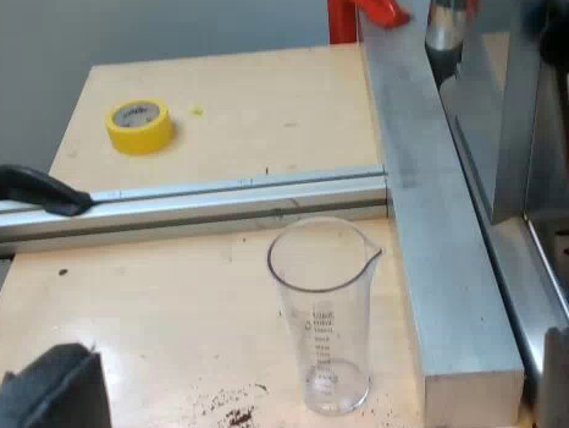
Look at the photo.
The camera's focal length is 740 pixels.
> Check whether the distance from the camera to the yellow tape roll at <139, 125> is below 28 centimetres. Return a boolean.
false
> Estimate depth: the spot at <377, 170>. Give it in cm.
roughly 54.4 centimetres
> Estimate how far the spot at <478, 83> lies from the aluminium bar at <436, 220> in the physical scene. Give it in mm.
roughly 91 millimetres
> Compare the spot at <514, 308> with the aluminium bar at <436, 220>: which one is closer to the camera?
the spot at <514, 308>
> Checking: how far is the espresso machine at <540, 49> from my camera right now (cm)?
roughly 37.7 centimetres
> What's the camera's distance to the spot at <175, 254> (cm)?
roughly 54.4 centimetres
